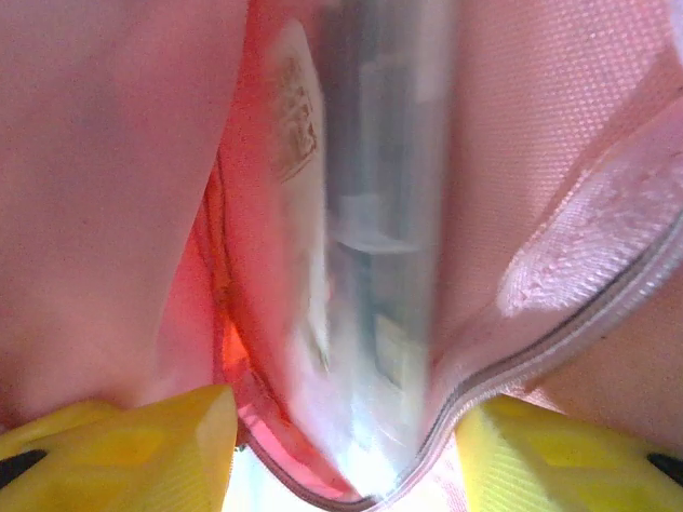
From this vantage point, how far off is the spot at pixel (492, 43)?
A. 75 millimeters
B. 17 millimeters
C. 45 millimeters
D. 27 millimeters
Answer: A
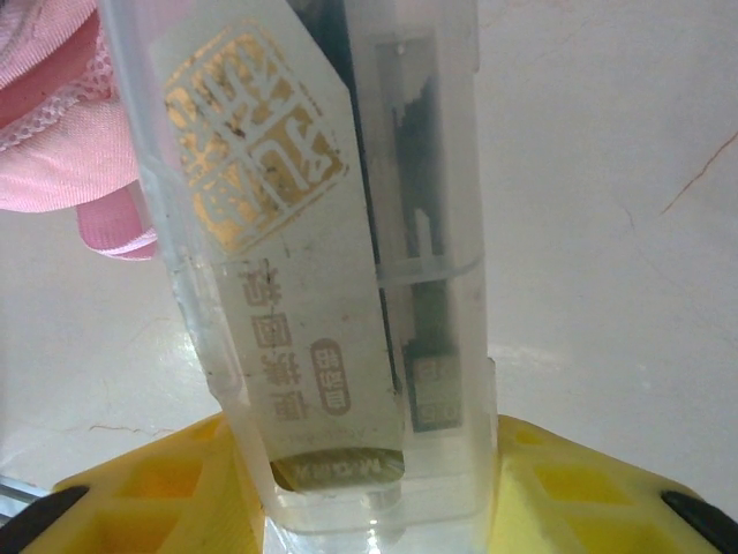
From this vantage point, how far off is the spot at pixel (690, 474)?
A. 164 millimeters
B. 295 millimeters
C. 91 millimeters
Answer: A
